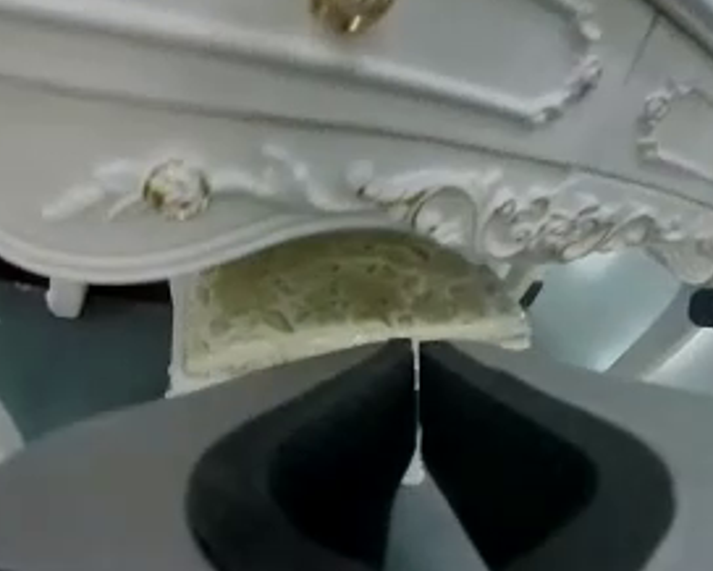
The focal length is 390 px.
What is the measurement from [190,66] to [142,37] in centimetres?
2.1

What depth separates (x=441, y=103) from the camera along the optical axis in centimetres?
17.8

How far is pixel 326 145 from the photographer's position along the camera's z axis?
0.18 metres

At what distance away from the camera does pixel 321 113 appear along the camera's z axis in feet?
0.54

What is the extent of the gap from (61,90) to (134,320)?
78.3cm

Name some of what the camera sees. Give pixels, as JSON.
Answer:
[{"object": "gold-cushioned stool", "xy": [344, 289]}]

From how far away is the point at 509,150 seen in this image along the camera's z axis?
0.21 metres

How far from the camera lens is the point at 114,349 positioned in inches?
29.53

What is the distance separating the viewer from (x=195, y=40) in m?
0.12

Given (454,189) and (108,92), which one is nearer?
(108,92)

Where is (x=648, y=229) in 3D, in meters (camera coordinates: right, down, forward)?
(0.267, -0.036, 0.307)

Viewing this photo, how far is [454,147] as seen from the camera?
20.3cm

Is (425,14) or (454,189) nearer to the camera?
(425,14)

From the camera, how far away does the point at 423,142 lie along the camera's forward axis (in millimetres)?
195

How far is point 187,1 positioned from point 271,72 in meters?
0.04

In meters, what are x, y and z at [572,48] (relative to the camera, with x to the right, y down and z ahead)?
(0.120, -0.126, 0.171)

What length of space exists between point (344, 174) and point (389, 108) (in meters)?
0.04

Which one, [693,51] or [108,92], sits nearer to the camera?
[108,92]
